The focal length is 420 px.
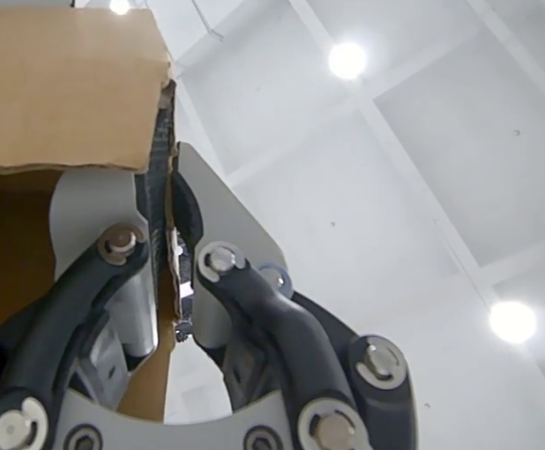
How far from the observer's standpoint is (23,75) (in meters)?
0.095

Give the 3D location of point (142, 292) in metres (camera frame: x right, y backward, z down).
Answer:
(-0.028, -0.092, 0.015)

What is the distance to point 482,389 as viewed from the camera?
5.236 meters

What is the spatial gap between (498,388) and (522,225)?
1.744 metres

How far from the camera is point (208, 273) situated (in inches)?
3.62

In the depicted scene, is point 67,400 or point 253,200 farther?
point 253,200

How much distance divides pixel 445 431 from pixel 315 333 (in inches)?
241.24

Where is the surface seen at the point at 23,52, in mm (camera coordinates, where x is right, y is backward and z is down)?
(-69, -103, -48)

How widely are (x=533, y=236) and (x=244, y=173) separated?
10.182 ft

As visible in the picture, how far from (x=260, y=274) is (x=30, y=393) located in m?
0.049

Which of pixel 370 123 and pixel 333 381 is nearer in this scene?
pixel 333 381

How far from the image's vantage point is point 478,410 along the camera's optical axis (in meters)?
5.308

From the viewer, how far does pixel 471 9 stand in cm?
439.8

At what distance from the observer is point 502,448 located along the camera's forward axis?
5.360 m

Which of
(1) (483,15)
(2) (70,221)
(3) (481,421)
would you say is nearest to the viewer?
(2) (70,221)

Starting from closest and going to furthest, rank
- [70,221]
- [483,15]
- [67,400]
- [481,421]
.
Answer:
[67,400] < [70,221] < [483,15] < [481,421]

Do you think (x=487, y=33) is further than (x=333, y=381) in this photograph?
Yes

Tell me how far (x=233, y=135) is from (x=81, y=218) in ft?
18.797

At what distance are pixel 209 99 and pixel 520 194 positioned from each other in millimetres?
3722

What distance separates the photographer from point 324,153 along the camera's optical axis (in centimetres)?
522.0

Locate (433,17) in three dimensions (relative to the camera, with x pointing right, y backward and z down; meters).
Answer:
(1.691, -4.523, -2.155)

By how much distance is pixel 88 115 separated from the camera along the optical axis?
0.289 ft

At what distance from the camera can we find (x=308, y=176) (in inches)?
210.57
